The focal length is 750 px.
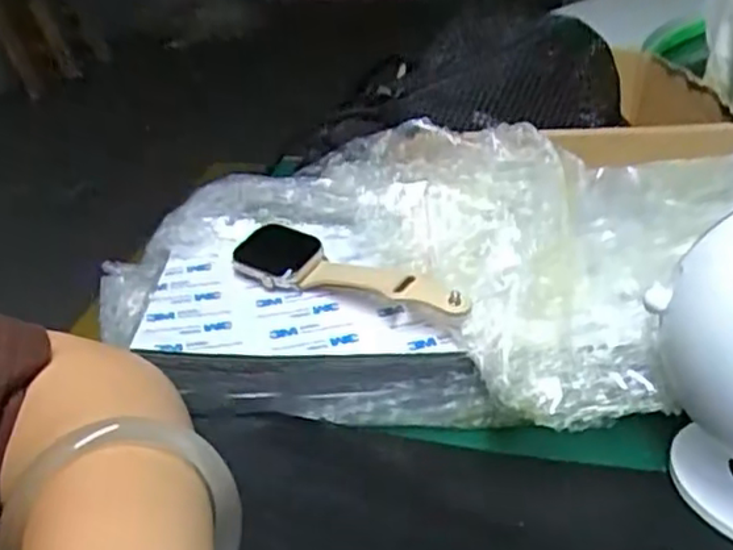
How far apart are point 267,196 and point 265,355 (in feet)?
0.400

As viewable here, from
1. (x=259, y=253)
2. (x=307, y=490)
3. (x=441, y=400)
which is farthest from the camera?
(x=259, y=253)

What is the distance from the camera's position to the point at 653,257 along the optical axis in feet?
1.157

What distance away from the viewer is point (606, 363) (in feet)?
0.996

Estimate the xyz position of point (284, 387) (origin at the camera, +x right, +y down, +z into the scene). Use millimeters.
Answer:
(-36, 49, 327)

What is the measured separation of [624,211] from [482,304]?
110 millimetres

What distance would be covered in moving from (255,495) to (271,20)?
0.229 metres

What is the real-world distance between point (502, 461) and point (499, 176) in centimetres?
13.2

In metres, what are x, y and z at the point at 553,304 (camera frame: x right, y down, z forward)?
(0.081, 0.013, 0.327)

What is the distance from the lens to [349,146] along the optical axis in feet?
1.400

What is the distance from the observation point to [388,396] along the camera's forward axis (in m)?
0.325

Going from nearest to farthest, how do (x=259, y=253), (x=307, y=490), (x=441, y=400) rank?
(x=307, y=490) < (x=441, y=400) < (x=259, y=253)

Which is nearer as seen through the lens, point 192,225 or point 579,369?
point 579,369

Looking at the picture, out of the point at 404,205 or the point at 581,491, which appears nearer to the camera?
the point at 581,491

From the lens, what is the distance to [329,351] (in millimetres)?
324

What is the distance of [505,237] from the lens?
326 mm

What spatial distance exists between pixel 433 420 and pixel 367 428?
2.9 centimetres

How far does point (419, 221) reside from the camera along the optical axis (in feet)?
1.203

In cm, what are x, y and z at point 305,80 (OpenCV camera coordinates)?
(-3.6, -11.4, 43.8)

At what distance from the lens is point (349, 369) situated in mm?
322

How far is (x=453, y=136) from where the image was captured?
40.0 cm

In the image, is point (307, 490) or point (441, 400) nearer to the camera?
point (307, 490)

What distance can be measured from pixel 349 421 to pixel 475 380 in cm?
5.9
